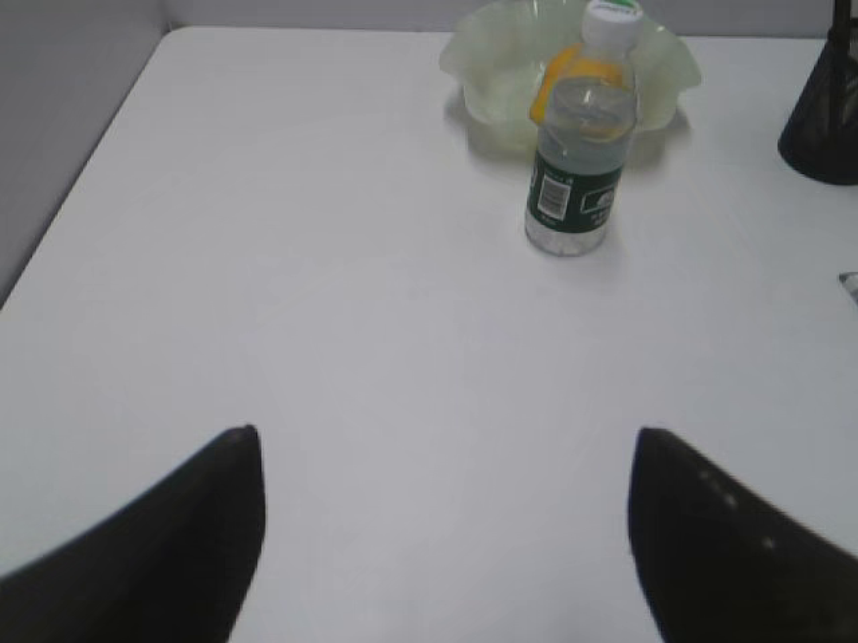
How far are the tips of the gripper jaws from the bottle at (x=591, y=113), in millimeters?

322 millimeters

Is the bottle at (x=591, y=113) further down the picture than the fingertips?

no

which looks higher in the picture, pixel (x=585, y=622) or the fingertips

the fingertips

